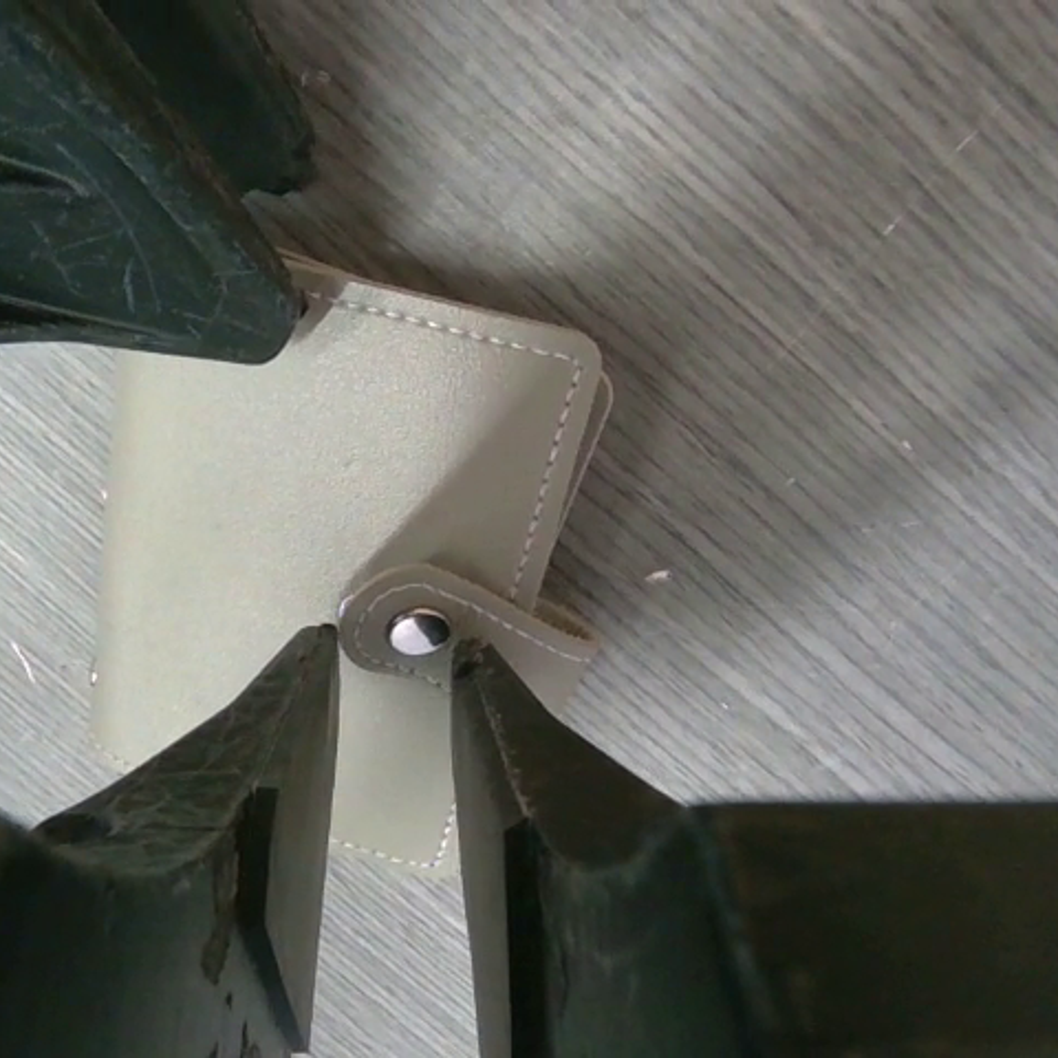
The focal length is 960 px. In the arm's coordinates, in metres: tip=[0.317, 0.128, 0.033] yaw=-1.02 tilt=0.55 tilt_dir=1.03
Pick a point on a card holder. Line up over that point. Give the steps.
Card holder: at (347, 479)
Going straight down, the gripper lands at: (390, 656)
Error right in the image ≈ -0.008 m
Error up in the image ≈ 0.026 m
Image right, in the arm's axes = (cos(yaw), sin(yaw)) = (cos(-1.02), sin(-1.02)) = (0.523, -0.852)
Image up, in the arm's axes = (-sin(yaw), cos(yaw)) = (0.852, 0.523)
Move = error right × image right + error up × image up = -0.008 × (0.523, -0.852) + 0.026 × (0.852, 0.523) = (0.018, 0.020) m
Target = tip + move = (0.317, 0.128) + (0.018, 0.020) = (0.335, 0.148) m
Distance to move = √(0.018² + 0.020²) = 0.027 m
Lined up before the move (within 0.02 m)? 0.027 ≥ 0.02, so no
